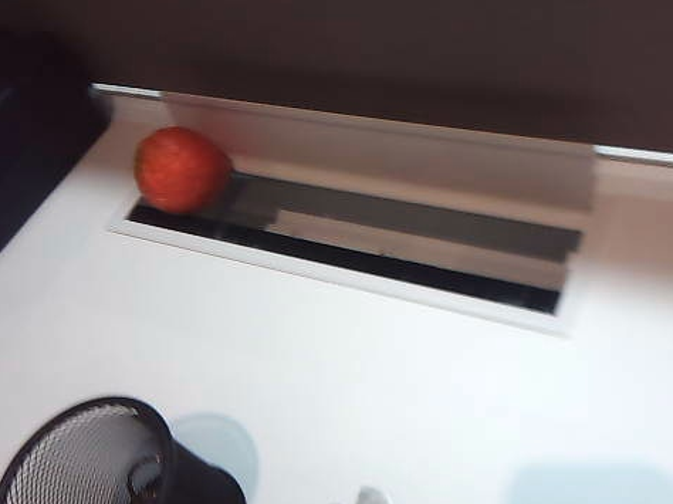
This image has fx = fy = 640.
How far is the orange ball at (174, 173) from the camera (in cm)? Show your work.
Physical span: about 6.9 cm
Edges: (149, 202), (206, 139)
Span in the image = sqrt((206 - 149)^2 + (202 - 139)^2) = 85 px
Depth = focal length * physical span / span in the image = 640 * 6.9 / 85 = 52.0 cm
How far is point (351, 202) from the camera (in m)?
0.515
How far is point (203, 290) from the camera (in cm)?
49.2
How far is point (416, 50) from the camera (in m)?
0.446
